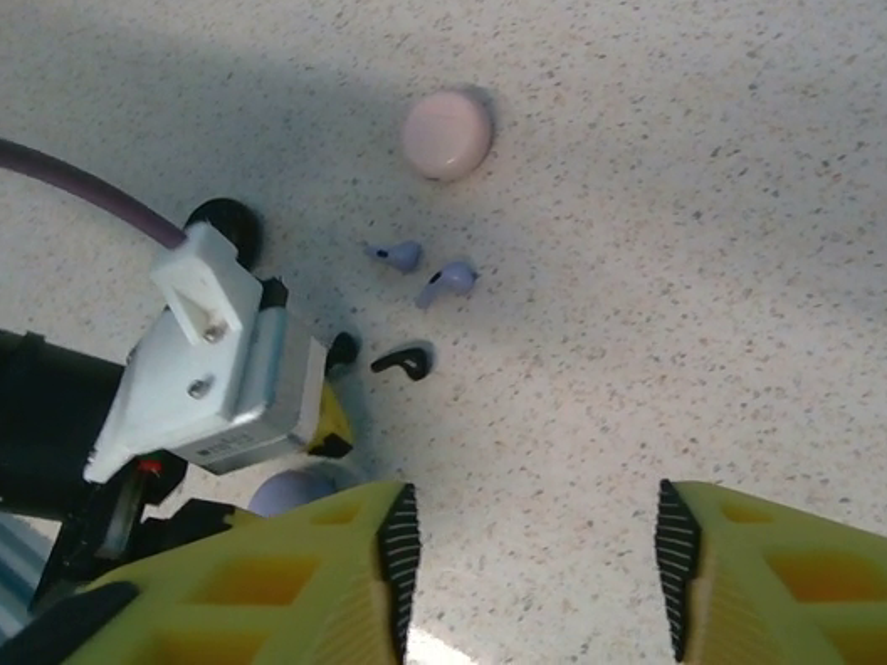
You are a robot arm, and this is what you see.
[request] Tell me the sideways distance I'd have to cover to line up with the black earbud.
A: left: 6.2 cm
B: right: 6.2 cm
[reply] A
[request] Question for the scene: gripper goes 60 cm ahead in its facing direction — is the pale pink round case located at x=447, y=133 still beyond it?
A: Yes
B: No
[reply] B
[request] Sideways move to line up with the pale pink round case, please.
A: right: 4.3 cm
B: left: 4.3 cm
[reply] B
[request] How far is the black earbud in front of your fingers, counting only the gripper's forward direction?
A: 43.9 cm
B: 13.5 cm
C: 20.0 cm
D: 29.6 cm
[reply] C
